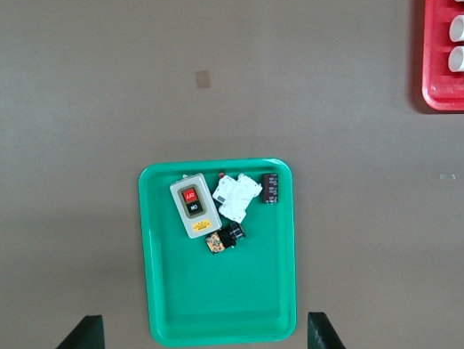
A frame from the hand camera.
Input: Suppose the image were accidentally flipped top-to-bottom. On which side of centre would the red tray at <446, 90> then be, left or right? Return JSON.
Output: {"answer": "right"}
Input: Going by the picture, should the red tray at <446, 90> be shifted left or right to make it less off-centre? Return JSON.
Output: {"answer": "left"}
